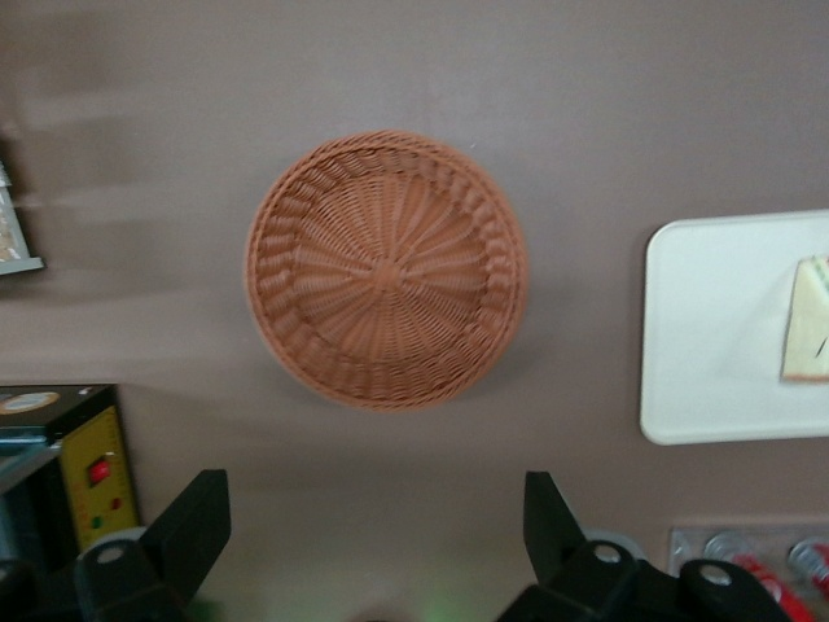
Q: How must the sandwich at (806, 337) translate in the camera frame (left/right, up/down, forward/back) to arrive where the basket at (386, 271) is?
A: 479 mm to the left, 74 mm up, 10 mm back
Q: Is a gripper opening of 500 mm too small to fit around the basket at (386, 271)? Write 1 for yes and 0 for no.
A: 0
Q: Imagine sliding the tray at (726, 331) to where the sandwich at (806, 337) is: how far left/right, up/down and forward/back does it go, by the camera's axes?
A: 91 mm to the right, 7 mm down, 1 mm back
